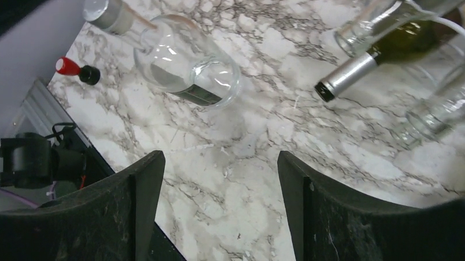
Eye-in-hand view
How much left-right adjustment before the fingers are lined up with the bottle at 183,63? 4.7 cm to the left
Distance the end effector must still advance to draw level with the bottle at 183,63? 14.6 cm
